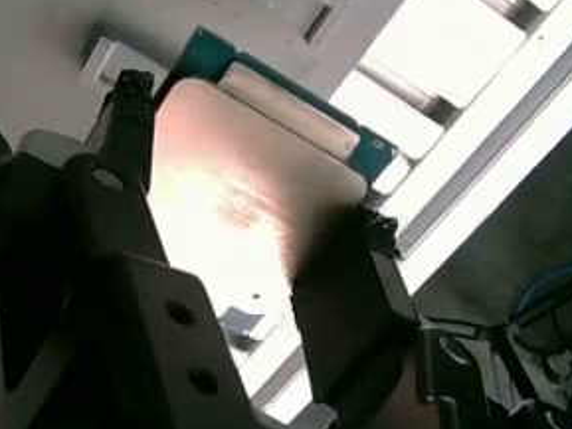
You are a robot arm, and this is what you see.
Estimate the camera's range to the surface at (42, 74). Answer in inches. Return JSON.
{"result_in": 9.8}

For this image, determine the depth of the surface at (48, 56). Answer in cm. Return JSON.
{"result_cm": 24.6}

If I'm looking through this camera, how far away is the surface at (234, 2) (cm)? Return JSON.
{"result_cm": 24.2}

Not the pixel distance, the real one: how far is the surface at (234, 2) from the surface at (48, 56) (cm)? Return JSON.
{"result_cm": 6.2}

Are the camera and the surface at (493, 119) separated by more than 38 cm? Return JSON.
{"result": false}

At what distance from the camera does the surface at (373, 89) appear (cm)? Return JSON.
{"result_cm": 27.2}

